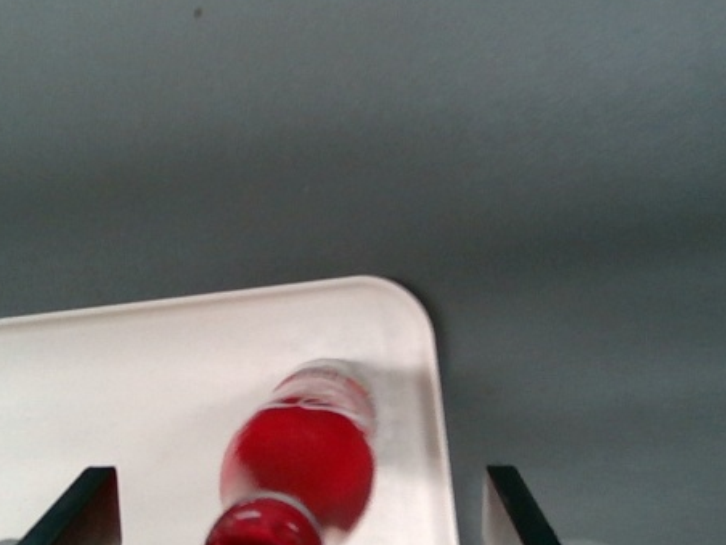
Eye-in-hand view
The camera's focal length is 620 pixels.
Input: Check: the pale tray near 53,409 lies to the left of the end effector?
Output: Yep
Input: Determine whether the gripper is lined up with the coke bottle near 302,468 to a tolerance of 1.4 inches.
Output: Yep
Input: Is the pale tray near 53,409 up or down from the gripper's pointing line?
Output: Down
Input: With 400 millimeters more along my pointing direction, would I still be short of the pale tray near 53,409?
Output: Nope
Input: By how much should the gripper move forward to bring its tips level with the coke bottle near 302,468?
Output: Approximately 4.4 centimeters
